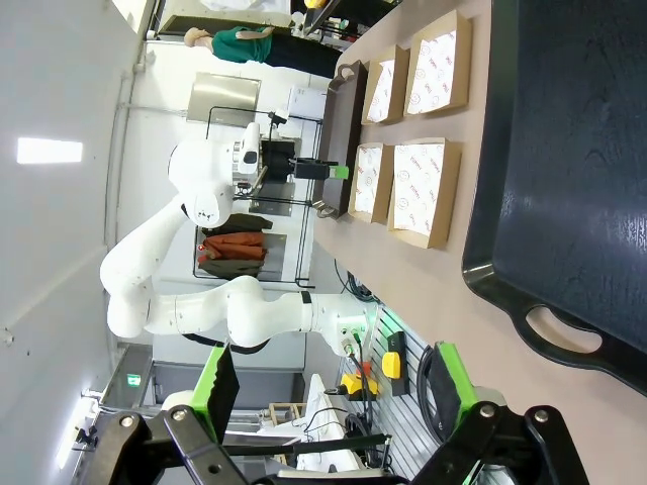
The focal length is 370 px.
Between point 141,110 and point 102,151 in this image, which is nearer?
point 102,151

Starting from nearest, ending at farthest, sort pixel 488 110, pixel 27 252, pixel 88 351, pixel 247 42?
1. pixel 488 110
2. pixel 27 252
3. pixel 247 42
4. pixel 88 351

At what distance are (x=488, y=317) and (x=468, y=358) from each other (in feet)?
0.20

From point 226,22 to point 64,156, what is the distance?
9.169 ft

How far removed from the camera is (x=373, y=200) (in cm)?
66.2

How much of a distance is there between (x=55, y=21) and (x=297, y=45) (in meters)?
1.91

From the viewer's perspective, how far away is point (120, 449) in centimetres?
7.6

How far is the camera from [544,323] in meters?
0.28

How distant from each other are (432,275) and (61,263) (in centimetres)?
325.0

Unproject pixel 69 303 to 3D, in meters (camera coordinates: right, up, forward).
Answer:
(-2.393, -0.484, 2.826)

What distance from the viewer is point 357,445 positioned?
686mm

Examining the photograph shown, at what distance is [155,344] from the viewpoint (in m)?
4.58

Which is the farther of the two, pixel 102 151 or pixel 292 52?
pixel 102 151

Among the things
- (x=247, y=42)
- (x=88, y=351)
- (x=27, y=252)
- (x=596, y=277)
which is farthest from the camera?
(x=88, y=351)

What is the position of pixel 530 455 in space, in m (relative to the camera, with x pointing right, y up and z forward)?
(0.058, -0.057, 0.081)

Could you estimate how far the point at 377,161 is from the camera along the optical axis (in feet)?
2.12

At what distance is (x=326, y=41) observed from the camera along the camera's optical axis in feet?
9.46

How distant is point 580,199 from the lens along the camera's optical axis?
10.02 inches

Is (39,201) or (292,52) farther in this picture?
(292,52)

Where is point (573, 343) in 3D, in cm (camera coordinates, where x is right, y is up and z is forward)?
(20.8, -7.6, 25.0)

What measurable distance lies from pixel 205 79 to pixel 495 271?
4.50 metres

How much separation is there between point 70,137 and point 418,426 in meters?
3.25

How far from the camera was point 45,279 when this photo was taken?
2.34 metres
